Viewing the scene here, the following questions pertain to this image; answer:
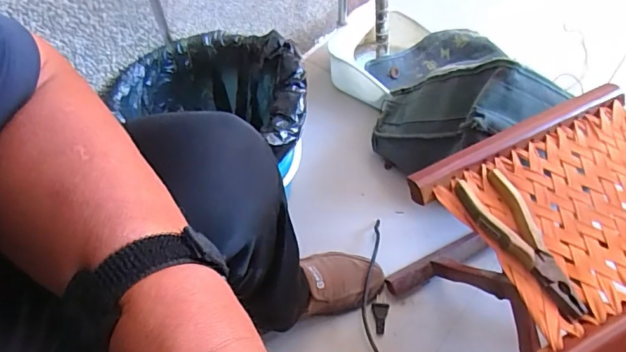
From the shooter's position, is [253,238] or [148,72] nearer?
[253,238]

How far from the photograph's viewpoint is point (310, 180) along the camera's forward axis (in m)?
0.876

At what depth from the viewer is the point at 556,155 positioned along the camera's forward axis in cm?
54.5

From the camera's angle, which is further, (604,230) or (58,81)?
(604,230)

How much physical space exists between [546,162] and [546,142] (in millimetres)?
28

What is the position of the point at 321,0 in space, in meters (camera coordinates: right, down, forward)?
(0.019, -0.397, 1.062)

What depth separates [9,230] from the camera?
25.1 cm

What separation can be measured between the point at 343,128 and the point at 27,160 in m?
0.747

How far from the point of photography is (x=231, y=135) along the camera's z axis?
34.0 centimetres

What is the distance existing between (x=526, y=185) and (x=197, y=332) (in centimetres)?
44.4

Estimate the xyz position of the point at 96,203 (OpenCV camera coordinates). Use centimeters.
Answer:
(-10.8, 1.3, 23.4)

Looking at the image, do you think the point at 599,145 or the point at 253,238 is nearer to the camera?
the point at 253,238

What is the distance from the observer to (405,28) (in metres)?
1.050

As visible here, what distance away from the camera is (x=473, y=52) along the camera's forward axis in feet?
3.232

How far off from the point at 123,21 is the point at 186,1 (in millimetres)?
123

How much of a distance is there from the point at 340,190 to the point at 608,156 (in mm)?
447

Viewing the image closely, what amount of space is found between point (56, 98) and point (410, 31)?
91.4 cm

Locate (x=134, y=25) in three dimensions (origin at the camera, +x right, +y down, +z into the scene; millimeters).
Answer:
(-273, -231, 716)

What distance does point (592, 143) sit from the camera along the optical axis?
0.552 meters

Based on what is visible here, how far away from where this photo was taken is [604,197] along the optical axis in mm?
515

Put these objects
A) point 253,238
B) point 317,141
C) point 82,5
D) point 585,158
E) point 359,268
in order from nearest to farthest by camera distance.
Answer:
1. point 253,238
2. point 585,158
3. point 82,5
4. point 359,268
5. point 317,141

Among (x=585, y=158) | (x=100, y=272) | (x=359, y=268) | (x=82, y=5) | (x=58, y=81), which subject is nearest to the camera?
(x=100, y=272)

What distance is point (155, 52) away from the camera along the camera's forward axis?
758 millimetres
